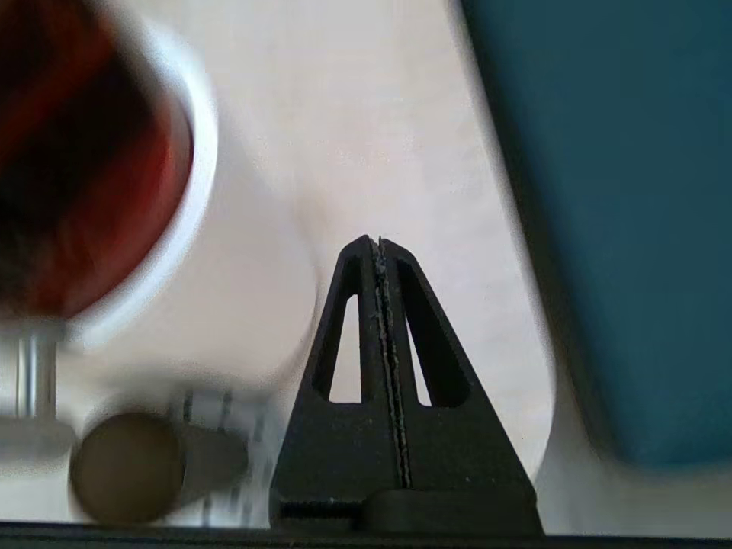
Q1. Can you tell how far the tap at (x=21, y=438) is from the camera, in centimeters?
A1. 17.7 centimeters

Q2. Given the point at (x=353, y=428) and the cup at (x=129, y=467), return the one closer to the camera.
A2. the point at (x=353, y=428)

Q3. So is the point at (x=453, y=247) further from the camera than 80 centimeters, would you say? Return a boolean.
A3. false

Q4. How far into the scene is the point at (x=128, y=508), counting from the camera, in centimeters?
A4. 24.5 centimeters

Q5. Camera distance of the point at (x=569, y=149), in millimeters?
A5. 726 millimeters

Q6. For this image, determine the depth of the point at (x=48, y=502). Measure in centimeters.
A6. 42.1 centimeters

